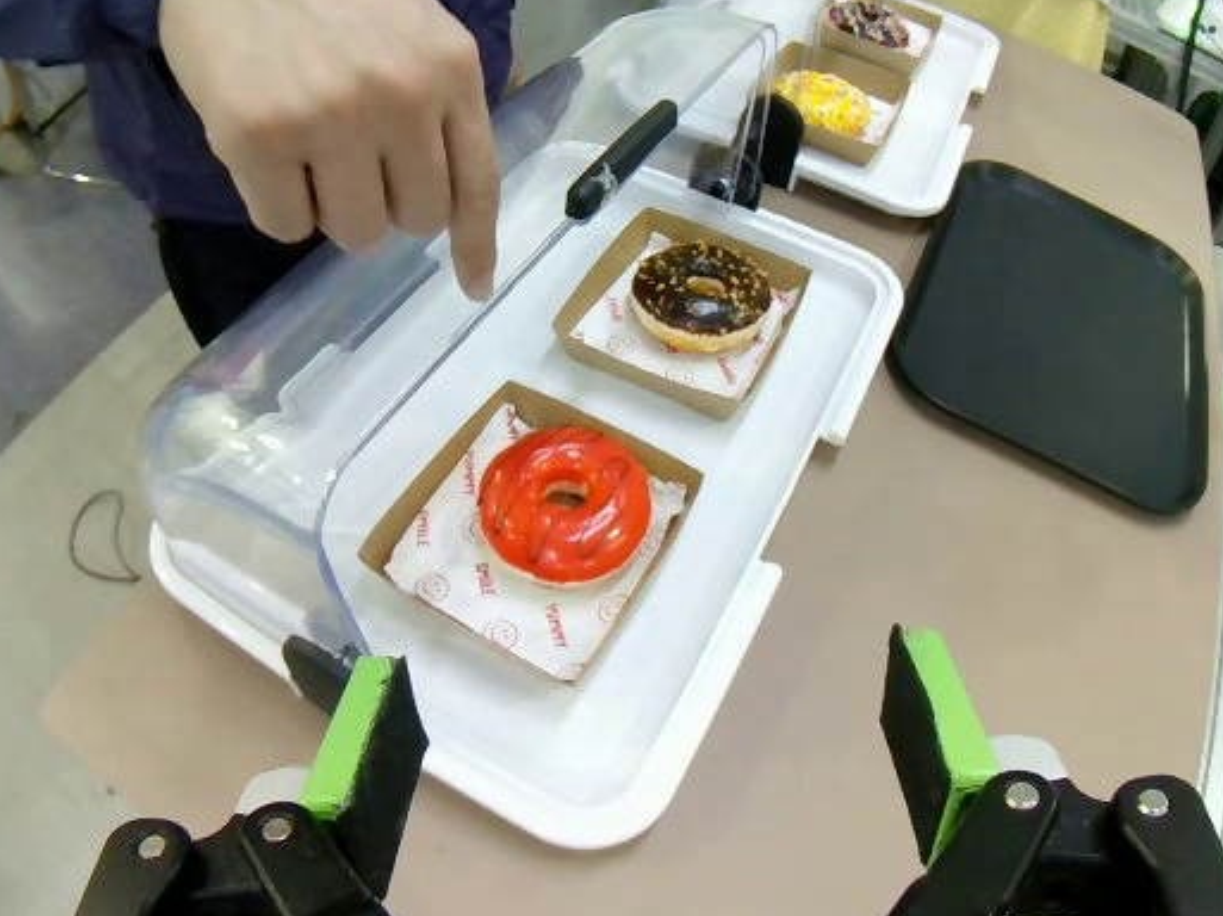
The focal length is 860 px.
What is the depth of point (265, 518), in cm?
29.3
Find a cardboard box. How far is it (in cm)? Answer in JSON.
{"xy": [618, 258], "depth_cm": 59.1}
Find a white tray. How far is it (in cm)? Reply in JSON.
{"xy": [580, 762], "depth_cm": 39.7}
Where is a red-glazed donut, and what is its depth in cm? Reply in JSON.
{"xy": [566, 509], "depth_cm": 44.3}
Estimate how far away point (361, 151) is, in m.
0.24
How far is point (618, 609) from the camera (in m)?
0.44
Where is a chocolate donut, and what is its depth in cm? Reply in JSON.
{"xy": [704, 296], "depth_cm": 56.0}
